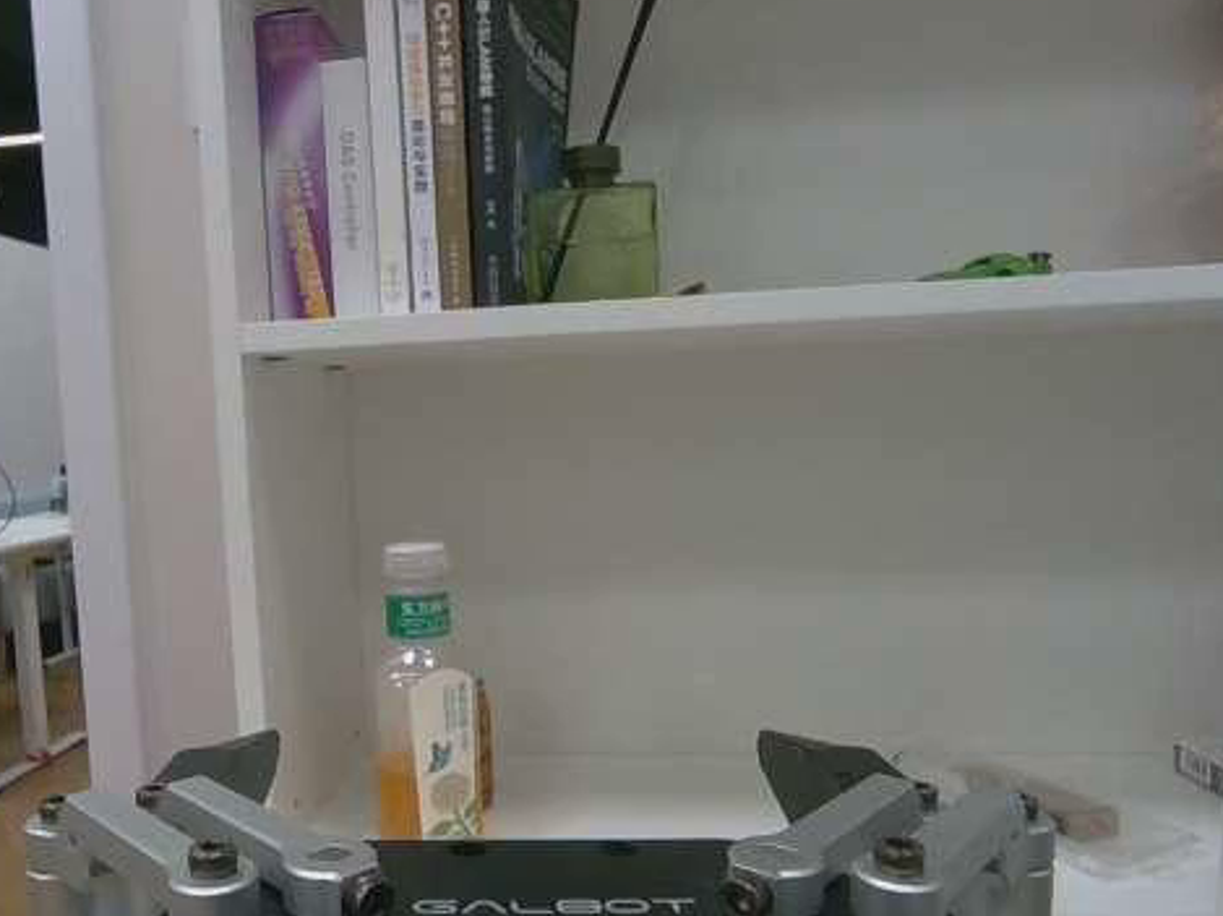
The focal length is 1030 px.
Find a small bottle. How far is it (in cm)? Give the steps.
Location: (426, 698)
Endpoints: (377, 692), (476, 688)
Span in pixels = √((476 − 377)² + (692 − 688)²) = 99 px
True span ≈ 6.2 cm
Depth = focal length × true span / span in pixels = 1030 × 6.2 / 99 = 64.5 cm
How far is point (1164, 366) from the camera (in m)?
0.765
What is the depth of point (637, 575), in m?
0.843
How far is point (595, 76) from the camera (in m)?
0.807
